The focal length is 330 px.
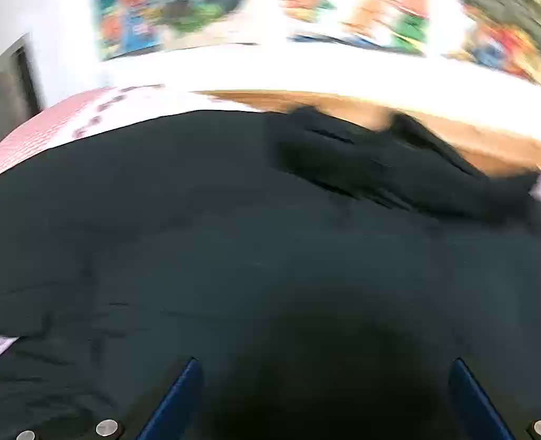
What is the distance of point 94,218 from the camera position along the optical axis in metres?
0.290

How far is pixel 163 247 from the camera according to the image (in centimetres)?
27.0

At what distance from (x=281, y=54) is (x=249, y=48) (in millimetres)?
70

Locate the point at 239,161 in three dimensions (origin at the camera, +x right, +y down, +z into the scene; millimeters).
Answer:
(-31, -58, 318)

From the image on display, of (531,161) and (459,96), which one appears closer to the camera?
(531,161)

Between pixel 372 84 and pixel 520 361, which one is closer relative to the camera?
pixel 520 361

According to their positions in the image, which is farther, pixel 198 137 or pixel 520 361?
pixel 198 137

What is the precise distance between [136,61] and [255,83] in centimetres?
34.5

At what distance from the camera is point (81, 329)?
0.764ft

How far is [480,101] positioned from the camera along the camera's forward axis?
46.8 cm

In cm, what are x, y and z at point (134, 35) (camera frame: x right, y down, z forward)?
(-35.4, -47.0, 67.3)

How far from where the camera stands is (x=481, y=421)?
66mm

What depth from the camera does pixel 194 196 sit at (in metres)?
0.301

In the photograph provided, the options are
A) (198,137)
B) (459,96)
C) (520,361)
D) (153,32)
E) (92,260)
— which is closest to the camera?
(520,361)

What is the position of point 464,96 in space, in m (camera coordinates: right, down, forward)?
(0.331, -0.236, 0.480)

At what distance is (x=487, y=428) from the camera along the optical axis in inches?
2.41

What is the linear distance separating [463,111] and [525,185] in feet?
1.085

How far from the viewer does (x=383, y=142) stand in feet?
0.895

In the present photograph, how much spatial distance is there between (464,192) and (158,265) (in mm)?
267

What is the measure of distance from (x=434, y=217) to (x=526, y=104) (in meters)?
0.407

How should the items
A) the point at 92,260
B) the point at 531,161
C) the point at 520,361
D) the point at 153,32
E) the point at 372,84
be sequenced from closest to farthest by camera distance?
the point at 520,361 → the point at 92,260 → the point at 531,161 → the point at 372,84 → the point at 153,32

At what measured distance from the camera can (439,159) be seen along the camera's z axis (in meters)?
0.253

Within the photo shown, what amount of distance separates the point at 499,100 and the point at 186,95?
1.686ft
